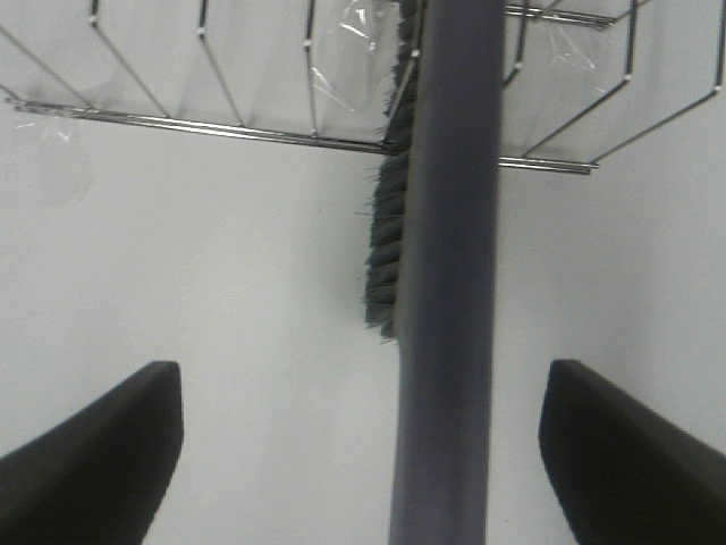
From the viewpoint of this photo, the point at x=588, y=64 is 0.317 meters away.
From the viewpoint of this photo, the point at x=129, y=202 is 0.298 meters away.
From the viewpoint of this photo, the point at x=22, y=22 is 0.296 meters away.
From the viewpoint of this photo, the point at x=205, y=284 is 0.299 meters away.
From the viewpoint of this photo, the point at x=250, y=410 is 0.299 meters away.
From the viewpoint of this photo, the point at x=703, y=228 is 0.318 meters away.
